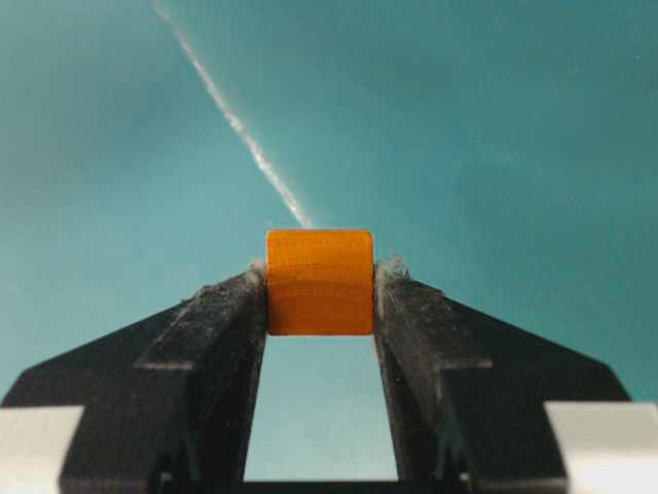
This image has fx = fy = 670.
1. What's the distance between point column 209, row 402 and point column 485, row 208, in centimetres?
24.2
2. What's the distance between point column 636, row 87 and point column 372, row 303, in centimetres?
23.3
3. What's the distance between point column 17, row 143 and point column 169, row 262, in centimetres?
9.5
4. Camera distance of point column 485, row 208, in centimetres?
32.0
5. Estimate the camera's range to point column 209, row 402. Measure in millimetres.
101
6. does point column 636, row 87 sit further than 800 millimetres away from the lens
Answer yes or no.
no
